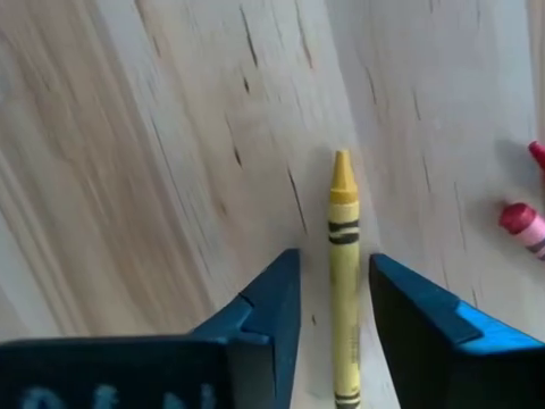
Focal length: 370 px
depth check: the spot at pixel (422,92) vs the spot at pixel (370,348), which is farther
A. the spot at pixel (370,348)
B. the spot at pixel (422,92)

A

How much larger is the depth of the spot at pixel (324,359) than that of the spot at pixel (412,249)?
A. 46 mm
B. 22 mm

B

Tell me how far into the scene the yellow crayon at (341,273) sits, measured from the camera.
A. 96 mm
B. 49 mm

A

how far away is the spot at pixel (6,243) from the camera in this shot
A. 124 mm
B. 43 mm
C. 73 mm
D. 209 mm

A

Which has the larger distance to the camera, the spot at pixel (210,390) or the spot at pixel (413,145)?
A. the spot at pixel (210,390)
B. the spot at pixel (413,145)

B

